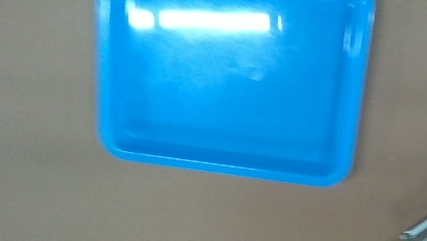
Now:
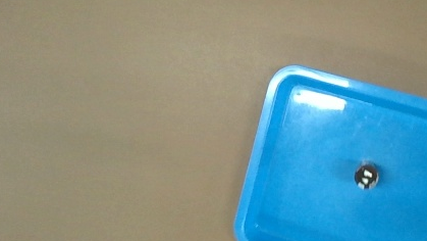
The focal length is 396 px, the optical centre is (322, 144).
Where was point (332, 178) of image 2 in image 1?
[194, 68]
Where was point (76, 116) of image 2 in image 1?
out of view
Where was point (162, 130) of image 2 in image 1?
[2, 47]
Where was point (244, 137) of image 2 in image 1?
[92, 40]
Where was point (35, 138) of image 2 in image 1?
out of view
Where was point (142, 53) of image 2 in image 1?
out of view
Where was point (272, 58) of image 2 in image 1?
out of view
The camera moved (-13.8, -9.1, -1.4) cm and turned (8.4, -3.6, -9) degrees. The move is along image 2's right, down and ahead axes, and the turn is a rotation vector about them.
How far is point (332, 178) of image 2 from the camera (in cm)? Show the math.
Same point in image 1: (194, 68)
Lens distortion: small
Without the rotation = (194, 68) rotated by (-8.4, 3.6, 9) degrees = (232, 111)
Parallax in x = 232 - 332 = -100 px
Pixels from centre = 232 - 322 = -90 px
Depth = (focal length * move right - pixels from centre * move ahead) / parallax = (396 * (-13.8) - (-90) * (-1.4)) / (-100) = (-5464.8 - 126) / (-100) = -5590.8 / (-100) = 55.9 cm
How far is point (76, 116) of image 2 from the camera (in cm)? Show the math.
Same point in image 1: out of view, so can't triangulate
Depth by eye: about 59.1 cm
